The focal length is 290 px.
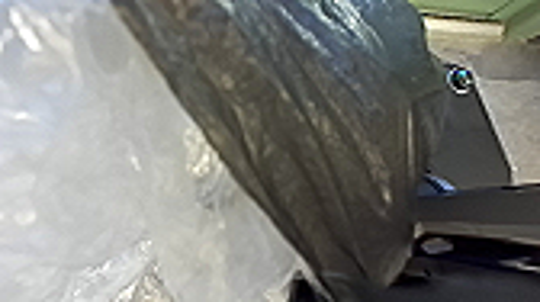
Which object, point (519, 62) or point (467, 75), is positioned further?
point (519, 62)

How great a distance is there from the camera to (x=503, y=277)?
136 mm

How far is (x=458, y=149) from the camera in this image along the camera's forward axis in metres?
0.538

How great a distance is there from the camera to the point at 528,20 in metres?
1.028

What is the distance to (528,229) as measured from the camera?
158 mm

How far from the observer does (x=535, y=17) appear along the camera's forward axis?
1013mm

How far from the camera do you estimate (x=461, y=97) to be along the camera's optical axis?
1.907 feet

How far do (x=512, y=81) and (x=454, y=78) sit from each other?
73.1 cm

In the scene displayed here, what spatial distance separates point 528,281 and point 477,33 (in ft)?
4.089

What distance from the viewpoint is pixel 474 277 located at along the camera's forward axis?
0.472 ft

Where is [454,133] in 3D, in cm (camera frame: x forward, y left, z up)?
(55.1, -34.9, 3.4)

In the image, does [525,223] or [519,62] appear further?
[519,62]

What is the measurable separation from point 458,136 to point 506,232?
1.465 feet

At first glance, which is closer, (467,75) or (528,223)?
(528,223)

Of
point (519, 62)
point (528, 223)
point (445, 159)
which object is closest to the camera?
point (528, 223)

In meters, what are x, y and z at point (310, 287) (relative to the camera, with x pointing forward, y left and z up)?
(0.120, -0.016, -0.056)

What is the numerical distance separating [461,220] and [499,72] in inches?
46.57

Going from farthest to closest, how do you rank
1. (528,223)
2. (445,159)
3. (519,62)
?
(519,62), (445,159), (528,223)

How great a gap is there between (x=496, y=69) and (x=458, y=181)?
0.828 metres

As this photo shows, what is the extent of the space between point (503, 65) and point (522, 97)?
13.8cm

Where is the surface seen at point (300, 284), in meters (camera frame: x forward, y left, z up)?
(0.122, -0.013, -0.056)

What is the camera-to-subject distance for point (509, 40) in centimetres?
111.0

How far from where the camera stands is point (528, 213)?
0.160m
